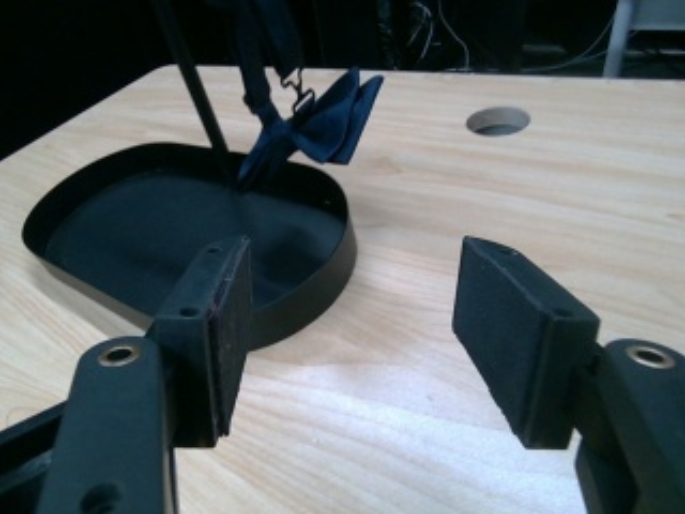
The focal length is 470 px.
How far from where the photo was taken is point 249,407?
234mm

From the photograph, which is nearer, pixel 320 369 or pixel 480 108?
pixel 320 369

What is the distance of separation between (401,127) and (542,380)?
14.35 inches

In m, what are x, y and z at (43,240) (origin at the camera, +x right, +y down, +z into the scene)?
(-0.255, -0.014, 0.381)

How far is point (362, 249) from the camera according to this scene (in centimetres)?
30.6

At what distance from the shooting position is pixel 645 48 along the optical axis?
5.691ft

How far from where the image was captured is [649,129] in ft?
1.121

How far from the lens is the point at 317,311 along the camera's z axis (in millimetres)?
267

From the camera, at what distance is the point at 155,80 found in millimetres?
657

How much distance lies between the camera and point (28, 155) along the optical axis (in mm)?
551

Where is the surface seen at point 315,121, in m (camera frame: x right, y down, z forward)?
(-0.014, -0.071, 0.243)

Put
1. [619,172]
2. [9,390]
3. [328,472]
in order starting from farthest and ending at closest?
1. [619,172]
2. [9,390]
3. [328,472]

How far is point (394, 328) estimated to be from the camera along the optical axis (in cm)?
25.4

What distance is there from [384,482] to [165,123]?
479 mm

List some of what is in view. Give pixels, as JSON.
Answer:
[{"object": "tray", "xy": [217, 234]}]

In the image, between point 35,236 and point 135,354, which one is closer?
point 135,354

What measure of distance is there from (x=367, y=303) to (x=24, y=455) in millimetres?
217

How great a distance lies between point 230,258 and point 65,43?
99.2 cm
